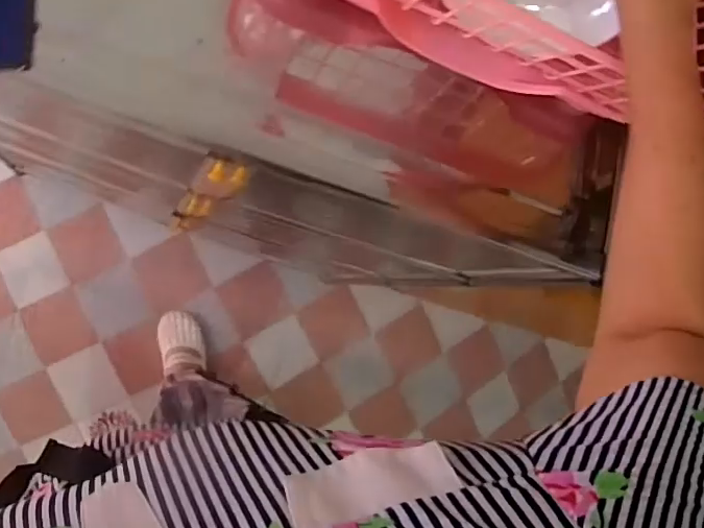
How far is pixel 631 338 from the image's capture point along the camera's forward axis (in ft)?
1.285

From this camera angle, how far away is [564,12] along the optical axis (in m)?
0.504

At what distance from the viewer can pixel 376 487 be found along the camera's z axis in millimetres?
302

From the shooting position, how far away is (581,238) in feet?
2.267

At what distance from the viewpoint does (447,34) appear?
51.5cm

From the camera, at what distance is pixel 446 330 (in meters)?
1.654

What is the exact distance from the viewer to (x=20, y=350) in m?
1.286

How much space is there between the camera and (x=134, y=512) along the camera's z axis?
0.311m

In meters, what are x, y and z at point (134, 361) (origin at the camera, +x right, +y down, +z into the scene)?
(-0.482, 0.232, 1.394)

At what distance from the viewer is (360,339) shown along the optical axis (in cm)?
155.1
